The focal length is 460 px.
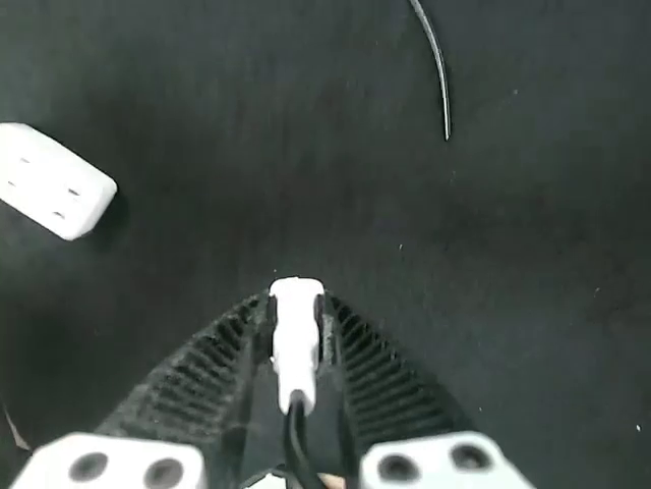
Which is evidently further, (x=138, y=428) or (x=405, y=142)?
(x=405, y=142)

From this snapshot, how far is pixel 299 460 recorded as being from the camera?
0.10 meters

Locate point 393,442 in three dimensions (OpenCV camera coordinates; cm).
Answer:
(1.3, 3.5, 8.0)

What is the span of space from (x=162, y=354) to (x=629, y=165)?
0.23 meters

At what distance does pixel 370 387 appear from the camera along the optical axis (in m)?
0.09

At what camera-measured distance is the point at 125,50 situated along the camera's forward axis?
19.5cm

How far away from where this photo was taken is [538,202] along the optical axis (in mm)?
205

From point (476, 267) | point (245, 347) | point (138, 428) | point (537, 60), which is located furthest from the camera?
point (476, 267)

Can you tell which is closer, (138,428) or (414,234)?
(138,428)

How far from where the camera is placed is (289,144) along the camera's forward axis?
7.98 inches

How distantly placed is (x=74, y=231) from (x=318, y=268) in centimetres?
10.9

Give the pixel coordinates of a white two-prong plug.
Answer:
(296,340)

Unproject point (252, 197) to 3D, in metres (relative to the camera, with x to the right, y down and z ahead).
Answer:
(-0.031, -0.019, 0.210)

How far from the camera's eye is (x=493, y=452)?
77 mm

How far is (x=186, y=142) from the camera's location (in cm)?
20.5

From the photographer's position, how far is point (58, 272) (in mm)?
224

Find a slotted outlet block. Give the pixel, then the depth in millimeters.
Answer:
[52,194], 199 millimeters

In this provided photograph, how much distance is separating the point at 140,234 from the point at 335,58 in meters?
0.12

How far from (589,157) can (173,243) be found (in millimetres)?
189
